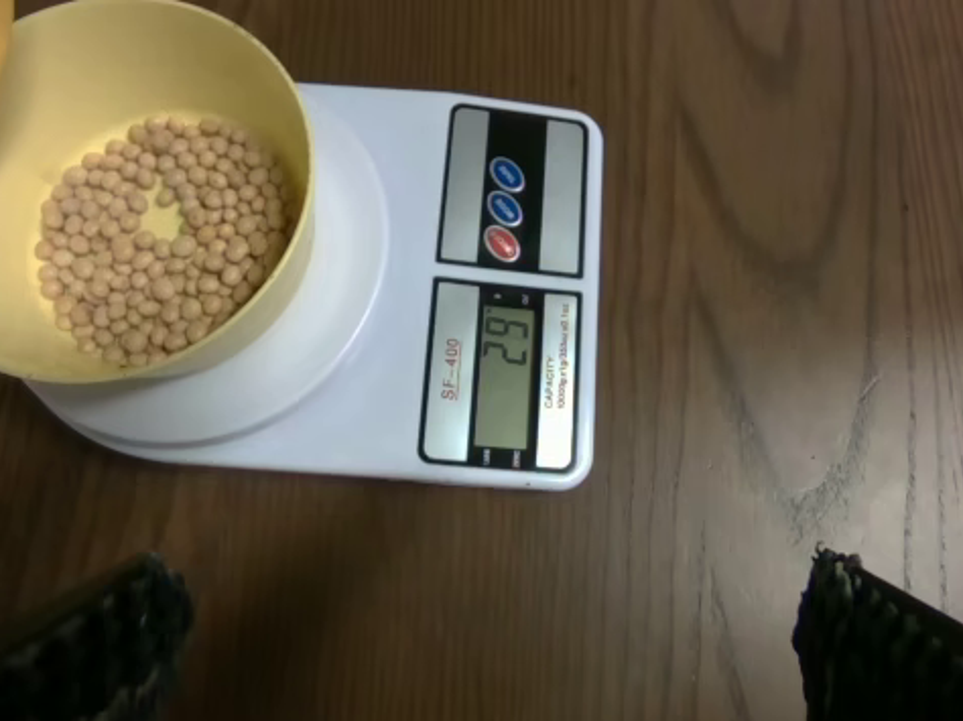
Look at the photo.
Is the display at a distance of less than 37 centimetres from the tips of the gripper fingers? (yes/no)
yes
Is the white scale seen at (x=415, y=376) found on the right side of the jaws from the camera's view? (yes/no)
no
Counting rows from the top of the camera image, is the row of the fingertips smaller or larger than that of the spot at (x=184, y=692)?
smaller
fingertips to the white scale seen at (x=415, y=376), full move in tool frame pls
left 2.9 centimetres, down 3.5 centimetres, forward 14.0 centimetres
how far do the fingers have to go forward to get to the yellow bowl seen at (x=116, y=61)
16.5 centimetres
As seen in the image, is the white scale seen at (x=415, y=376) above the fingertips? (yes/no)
yes
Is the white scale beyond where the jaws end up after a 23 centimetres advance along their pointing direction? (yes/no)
no
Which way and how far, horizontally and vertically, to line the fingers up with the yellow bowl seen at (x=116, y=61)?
left 12.4 centimetres, up 6.7 centimetres
